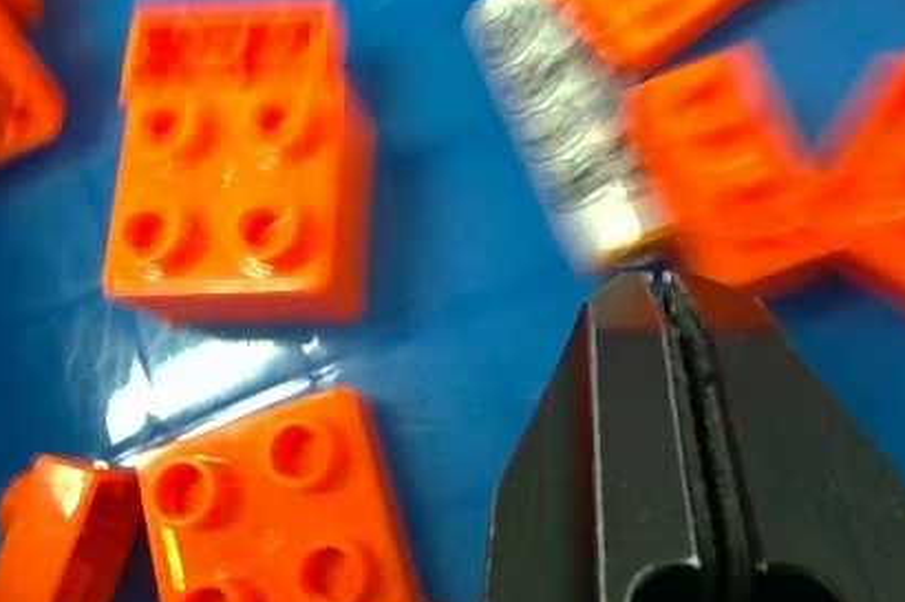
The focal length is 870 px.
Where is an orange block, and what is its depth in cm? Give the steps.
Location: (281, 561)
Edges: (158, 572), (391, 499)
Size in pixels = sqrt((391 - 158)^2 + (572 - 499)^2) = 244 px
Real size: about 3.1 cm
Depth = focal length * real size / size in pixels = 870 * 3.1 / 244 = 11.1 cm
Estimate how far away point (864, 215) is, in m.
0.116
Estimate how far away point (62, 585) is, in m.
0.109
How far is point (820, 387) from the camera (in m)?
0.072
